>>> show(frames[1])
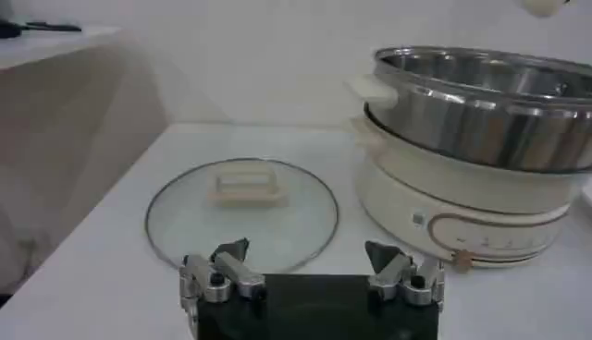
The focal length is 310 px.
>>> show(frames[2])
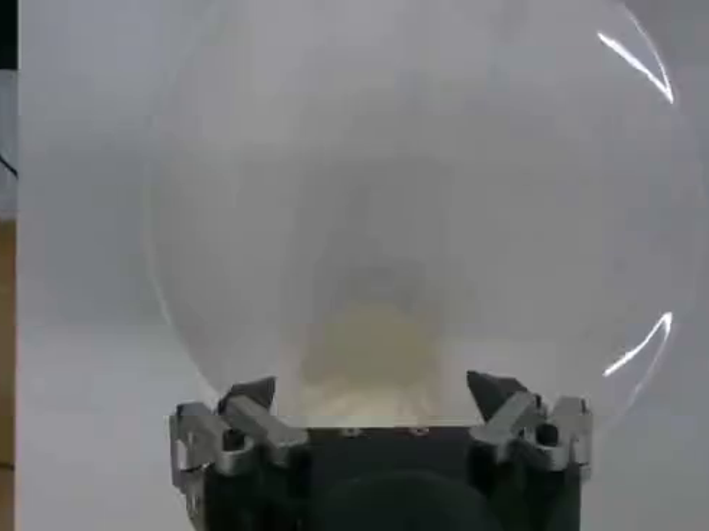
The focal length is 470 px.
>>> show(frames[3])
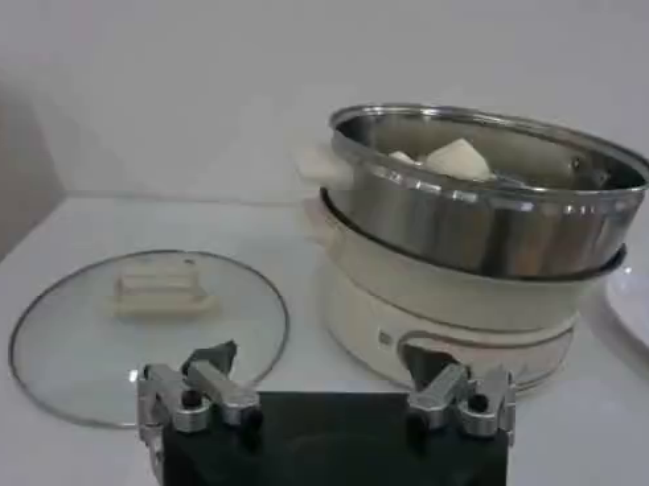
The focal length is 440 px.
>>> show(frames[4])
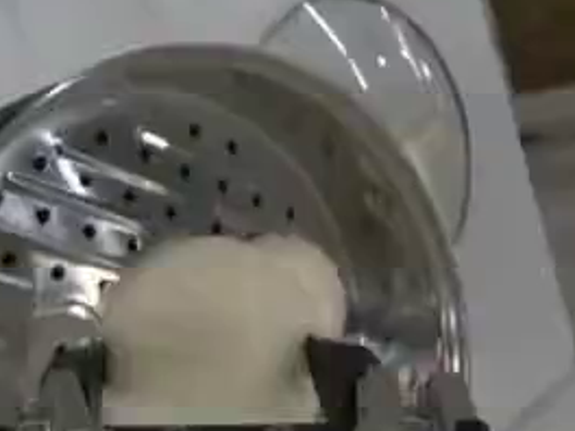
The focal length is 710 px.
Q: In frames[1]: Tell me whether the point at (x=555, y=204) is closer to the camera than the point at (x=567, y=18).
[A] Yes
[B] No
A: A
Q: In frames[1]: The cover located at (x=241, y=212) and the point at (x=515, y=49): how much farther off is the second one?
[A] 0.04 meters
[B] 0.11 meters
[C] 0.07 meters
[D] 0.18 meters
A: D
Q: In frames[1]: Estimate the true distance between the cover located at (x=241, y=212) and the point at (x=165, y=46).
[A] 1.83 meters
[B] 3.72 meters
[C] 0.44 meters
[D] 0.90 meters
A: C
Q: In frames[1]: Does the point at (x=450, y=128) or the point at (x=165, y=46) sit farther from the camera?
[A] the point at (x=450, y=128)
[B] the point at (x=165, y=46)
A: B
